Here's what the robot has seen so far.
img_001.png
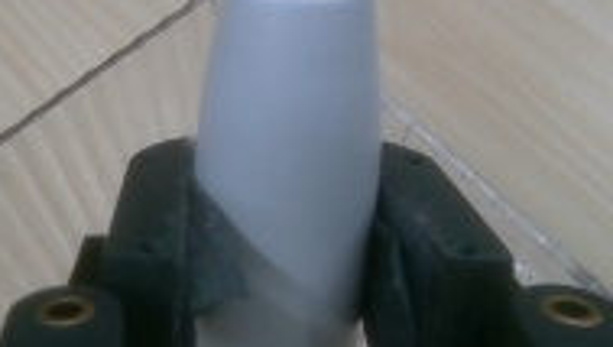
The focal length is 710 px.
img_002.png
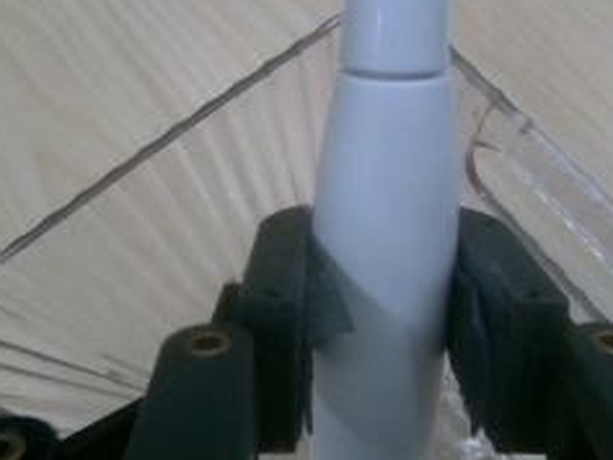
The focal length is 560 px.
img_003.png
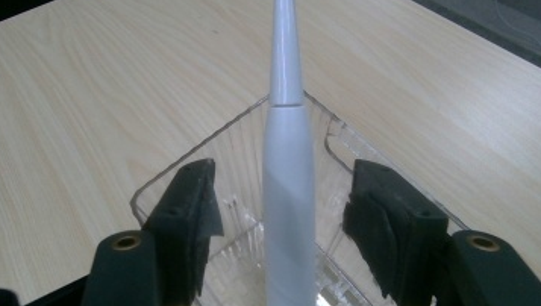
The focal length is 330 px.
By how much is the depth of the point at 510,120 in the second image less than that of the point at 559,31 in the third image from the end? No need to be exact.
7cm

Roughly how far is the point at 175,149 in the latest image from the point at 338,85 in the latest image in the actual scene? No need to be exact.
16cm

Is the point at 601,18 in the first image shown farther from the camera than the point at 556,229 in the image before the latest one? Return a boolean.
true

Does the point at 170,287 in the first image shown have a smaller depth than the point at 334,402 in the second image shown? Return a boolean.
true

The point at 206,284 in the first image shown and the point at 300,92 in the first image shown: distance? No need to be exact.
3cm

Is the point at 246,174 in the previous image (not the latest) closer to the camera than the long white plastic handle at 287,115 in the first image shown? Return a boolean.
false

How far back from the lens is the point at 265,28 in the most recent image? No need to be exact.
36cm

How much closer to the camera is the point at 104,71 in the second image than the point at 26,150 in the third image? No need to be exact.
4cm

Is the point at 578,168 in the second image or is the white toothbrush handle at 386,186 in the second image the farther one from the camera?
the point at 578,168 in the second image

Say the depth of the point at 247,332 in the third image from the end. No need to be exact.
9cm

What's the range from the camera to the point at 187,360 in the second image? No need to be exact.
7cm

